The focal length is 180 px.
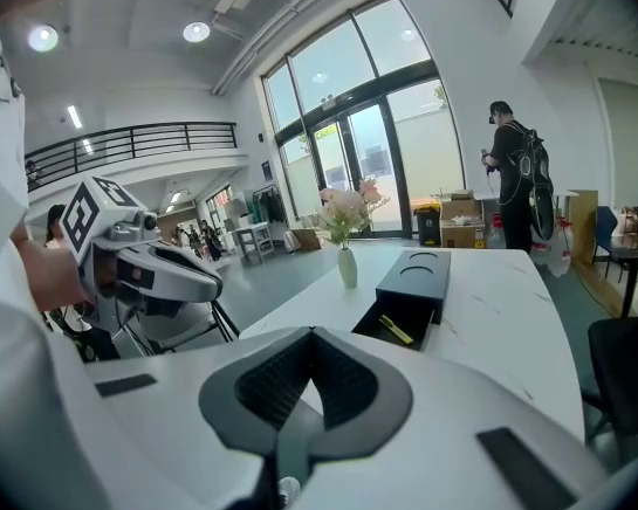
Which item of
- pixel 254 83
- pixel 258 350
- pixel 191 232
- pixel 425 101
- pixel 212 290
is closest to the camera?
pixel 258 350

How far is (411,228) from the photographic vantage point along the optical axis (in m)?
2.88

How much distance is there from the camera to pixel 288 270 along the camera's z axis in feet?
9.62

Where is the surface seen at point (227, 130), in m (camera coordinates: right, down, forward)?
(-2.510, -3.387, 3.813)

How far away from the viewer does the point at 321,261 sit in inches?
118.61

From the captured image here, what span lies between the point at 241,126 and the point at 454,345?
5.50 metres

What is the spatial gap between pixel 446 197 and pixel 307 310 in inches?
112.44

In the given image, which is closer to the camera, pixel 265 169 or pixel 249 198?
pixel 265 169

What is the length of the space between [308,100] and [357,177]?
1.98 metres

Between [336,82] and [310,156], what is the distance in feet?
5.11

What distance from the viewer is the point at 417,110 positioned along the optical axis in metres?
2.02

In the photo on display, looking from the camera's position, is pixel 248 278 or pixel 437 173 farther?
pixel 248 278

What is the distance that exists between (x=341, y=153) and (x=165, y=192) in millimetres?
4794

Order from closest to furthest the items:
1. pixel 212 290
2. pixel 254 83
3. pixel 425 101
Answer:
pixel 212 290
pixel 425 101
pixel 254 83

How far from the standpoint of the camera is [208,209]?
533.9 centimetres

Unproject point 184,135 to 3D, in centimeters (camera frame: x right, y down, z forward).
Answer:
(-317.0, -276.4, 295.7)

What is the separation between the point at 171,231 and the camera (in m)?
4.67

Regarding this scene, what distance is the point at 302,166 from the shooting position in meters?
3.63

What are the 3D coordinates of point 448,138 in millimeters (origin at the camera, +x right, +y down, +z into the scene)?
(1952, -1688, 1950)

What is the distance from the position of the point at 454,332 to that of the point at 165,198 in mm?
6354

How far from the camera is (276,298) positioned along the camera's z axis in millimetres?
2166

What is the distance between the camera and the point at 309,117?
2985mm
